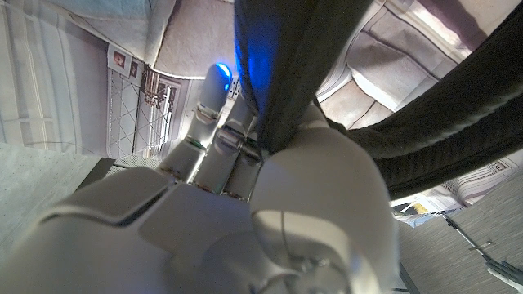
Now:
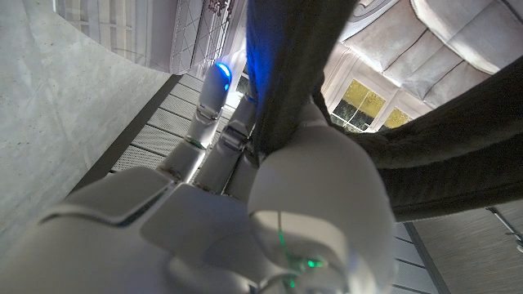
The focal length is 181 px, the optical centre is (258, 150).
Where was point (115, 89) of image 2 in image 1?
[47, 165]
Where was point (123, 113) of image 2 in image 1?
[63, 186]
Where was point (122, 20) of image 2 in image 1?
[38, 113]
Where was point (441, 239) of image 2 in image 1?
[417, 259]
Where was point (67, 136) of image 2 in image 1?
out of view
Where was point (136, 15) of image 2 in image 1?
[56, 106]
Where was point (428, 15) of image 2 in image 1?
[374, 90]
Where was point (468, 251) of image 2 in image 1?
[442, 269]
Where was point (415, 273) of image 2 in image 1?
out of view
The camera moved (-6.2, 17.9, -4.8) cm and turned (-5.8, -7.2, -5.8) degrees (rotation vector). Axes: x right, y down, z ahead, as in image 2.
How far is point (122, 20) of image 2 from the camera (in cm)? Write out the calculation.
Match in image 1: (38, 113)
Lens distortion: small, but non-square pixels can throw off triangulation
Depth by eye ~ 55.0 cm
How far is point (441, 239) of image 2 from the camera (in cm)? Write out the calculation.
Match in image 1: (417, 259)
Lens distortion: small, but non-square pixels can throw off triangulation
Depth by eye ~ 162.5 cm
